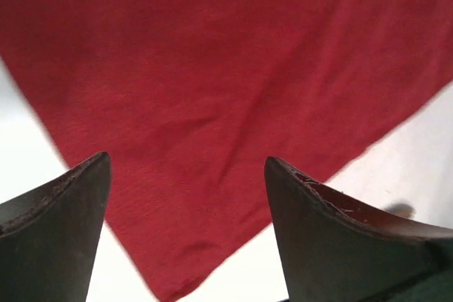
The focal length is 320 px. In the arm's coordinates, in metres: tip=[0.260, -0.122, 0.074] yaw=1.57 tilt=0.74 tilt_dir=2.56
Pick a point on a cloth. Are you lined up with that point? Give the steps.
Cloth: at (201, 59)
Where the gripper would land, going straight down: (141, 127)
Gap right in the picture ~ 0.043 m
Gap up in the picture ~ 0.041 m
Picture right, in the arm's axes = (cos(yaw), sin(yaw)) = (cos(1.57), sin(1.57)) = (0.001, 1.000)
Picture up, in the arm's axes = (-sin(yaw), cos(yaw)) = (-1.000, 0.001)
Move = gap right * picture right + gap up * picture up = 0.043 * (0.001, 1.000) + 0.041 * (-1.000, 0.001) = (-0.041, 0.043) m
Target = tip + move = (0.260, -0.122) + (-0.041, 0.043) = (0.219, -0.079) m
Distance to move = sqrt((-0.041)**2 + 0.043**2) = 0.059 m
Lined up (within 0.02 m)? 0.059 >= 0.02, so no
